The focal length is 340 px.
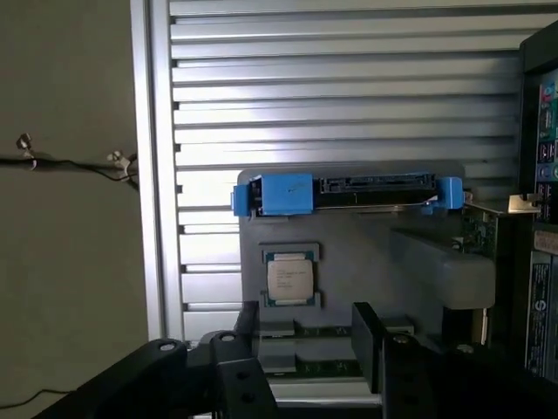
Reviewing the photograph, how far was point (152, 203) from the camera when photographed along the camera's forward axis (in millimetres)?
328

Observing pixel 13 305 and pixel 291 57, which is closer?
pixel 291 57

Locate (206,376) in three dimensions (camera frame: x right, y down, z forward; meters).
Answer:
(-0.020, 0.046, 0.097)

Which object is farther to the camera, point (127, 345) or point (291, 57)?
point (127, 345)

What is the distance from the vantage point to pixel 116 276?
3.835 ft

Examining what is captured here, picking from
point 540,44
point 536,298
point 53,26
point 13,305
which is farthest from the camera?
point 13,305

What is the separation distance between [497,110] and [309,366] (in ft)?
0.99

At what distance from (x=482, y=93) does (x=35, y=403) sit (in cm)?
161.4

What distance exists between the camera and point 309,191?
0.17m

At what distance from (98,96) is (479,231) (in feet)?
3.97

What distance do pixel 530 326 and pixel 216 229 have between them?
30.9cm

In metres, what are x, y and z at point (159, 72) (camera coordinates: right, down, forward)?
(-0.112, -0.133, 0.321)

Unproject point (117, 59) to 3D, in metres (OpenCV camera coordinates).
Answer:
(-0.529, -0.504, 1.115)

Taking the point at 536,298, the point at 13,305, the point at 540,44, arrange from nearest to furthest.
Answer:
the point at 540,44 → the point at 536,298 → the point at 13,305

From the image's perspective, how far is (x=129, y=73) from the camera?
1.11 m

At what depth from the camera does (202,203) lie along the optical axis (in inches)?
13.03

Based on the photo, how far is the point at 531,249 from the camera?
0.31 m

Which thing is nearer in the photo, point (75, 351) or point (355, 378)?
point (355, 378)

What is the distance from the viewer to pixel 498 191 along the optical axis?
12.86 inches

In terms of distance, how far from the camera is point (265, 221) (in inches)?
12.74

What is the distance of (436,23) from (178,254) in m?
0.33

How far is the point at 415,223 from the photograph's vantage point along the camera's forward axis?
32.0cm

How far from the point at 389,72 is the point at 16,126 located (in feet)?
4.27
